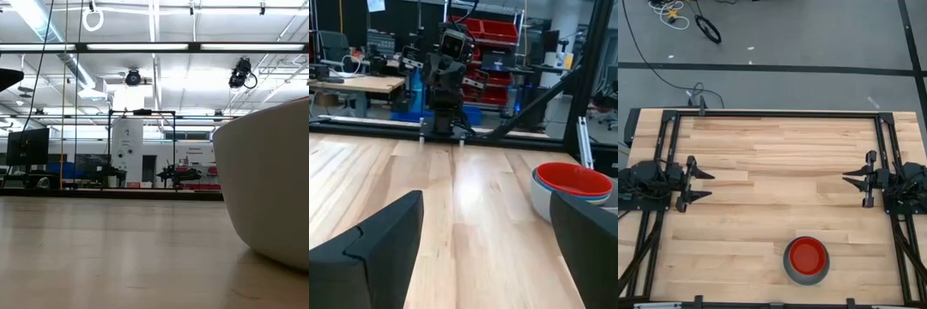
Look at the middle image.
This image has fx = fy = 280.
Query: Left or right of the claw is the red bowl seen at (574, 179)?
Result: right
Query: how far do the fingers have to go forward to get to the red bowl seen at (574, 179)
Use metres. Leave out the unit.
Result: 0.359
